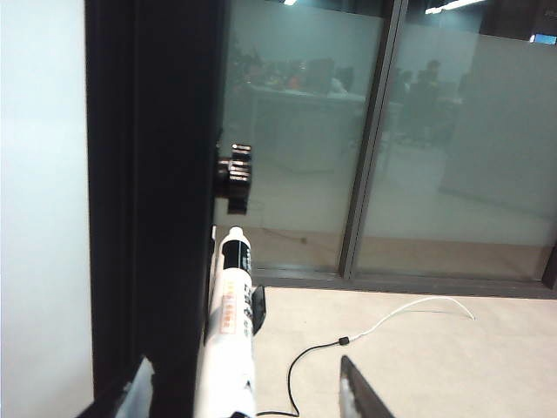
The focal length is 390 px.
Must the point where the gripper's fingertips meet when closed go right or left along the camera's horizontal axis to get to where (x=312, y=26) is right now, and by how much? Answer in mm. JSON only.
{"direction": "right", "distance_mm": 116}

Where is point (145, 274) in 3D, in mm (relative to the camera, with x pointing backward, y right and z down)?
(-114, -40, 19)

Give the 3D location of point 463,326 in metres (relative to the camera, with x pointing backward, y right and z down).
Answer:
(-1.729, 0.781, 0.514)

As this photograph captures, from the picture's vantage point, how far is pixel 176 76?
0.096m

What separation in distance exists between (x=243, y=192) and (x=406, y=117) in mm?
1643

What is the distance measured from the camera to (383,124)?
5.286ft

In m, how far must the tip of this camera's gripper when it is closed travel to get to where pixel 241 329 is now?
0.027

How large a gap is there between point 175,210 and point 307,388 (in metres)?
1.307

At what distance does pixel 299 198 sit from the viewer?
174.6 cm

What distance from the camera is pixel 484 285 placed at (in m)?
1.959

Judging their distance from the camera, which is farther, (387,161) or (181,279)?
(387,161)

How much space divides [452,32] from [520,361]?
129.7 centimetres

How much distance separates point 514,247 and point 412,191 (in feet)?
2.089

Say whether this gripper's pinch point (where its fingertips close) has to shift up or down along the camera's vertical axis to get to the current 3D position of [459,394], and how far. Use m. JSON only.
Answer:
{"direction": "down", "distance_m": 0.589}

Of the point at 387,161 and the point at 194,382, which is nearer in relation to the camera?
the point at 194,382

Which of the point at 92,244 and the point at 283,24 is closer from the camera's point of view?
the point at 92,244

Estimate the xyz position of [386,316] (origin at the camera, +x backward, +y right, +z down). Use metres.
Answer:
(-1.721, 0.448, 0.471)

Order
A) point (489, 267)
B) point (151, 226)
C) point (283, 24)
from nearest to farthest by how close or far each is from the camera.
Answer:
point (151, 226)
point (283, 24)
point (489, 267)

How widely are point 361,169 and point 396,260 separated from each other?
0.509 m

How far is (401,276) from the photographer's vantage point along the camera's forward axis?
1.934m

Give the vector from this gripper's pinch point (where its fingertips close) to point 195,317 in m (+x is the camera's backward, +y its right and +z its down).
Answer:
(-0.025, -0.018, -0.004)

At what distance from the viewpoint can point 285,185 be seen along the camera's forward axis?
5.631ft

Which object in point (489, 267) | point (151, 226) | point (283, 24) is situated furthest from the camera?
point (489, 267)

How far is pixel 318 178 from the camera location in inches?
67.60

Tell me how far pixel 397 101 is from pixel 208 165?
1629mm

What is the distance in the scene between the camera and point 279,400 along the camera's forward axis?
1.217 meters

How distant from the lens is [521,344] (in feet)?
5.420
